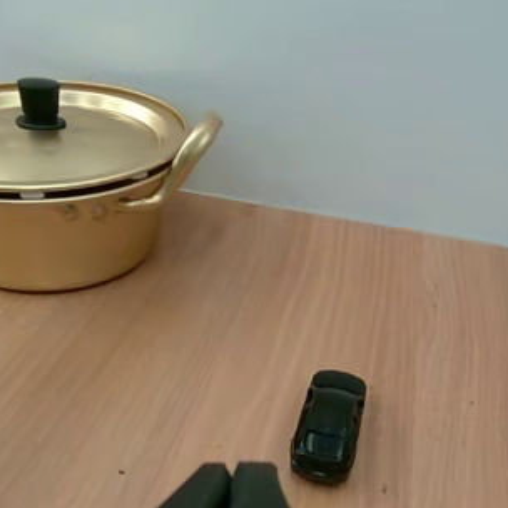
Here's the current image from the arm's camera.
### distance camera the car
About 0.281 metres.

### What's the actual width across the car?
About 0.027 metres.

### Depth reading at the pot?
About 0.322 metres.

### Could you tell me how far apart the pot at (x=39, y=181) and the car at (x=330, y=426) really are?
About 0.189 metres.

